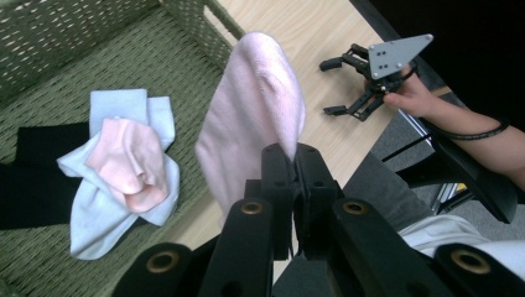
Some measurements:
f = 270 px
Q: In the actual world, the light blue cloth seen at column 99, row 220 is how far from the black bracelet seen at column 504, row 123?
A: 26.5 inches
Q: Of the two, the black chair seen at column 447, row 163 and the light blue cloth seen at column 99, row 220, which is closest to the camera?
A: the light blue cloth
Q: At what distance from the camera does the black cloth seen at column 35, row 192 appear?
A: 12.0 inches
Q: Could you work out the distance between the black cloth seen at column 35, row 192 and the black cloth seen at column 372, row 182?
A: 22.0 inches
